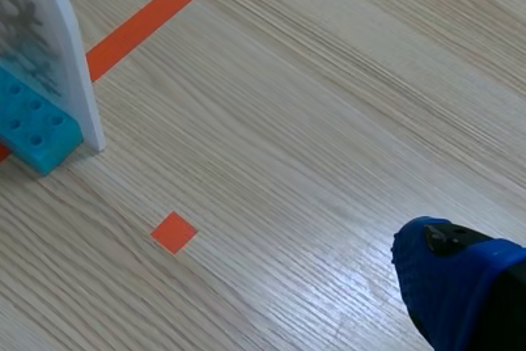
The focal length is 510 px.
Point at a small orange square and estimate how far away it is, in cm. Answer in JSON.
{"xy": [174, 231], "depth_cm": 29.8}
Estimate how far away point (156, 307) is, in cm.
27.9
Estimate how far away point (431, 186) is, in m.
0.334
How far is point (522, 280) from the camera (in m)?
0.078
